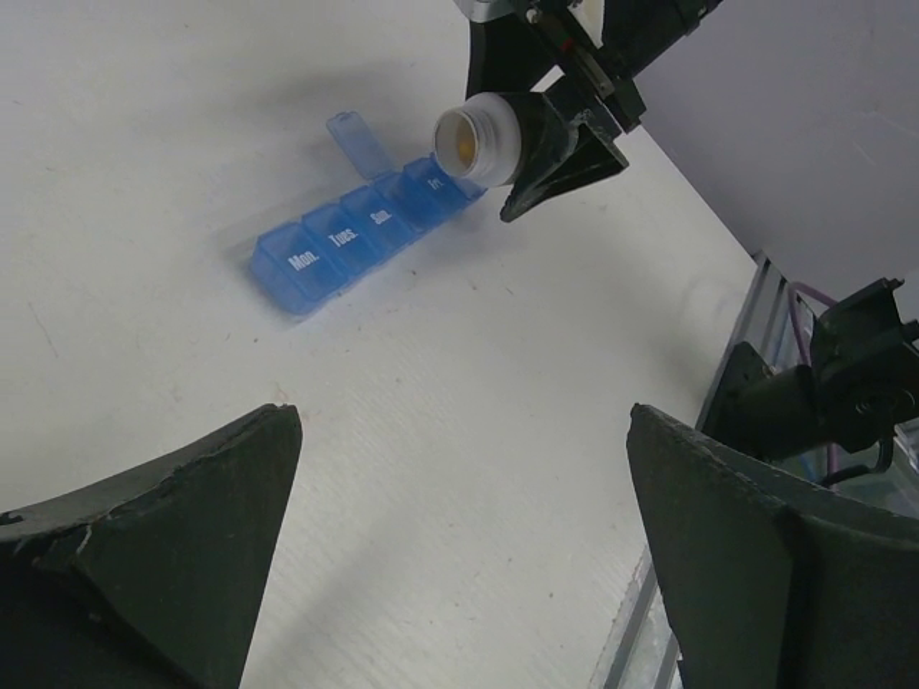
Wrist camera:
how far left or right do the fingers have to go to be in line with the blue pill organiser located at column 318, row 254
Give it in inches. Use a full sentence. The off-center distance of the blue pill organiser located at column 318, row 254 from the gripper centerline is 2.7 in to the left.
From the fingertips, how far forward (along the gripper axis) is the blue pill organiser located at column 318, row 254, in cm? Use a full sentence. Ignoring sideways offset, the blue pill organiser located at column 318, row 254 is ahead of the fingertips along the gripper's pointing direction by 12.1 cm.
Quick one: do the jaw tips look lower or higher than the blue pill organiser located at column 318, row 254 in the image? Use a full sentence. The jaw tips are lower in the image.
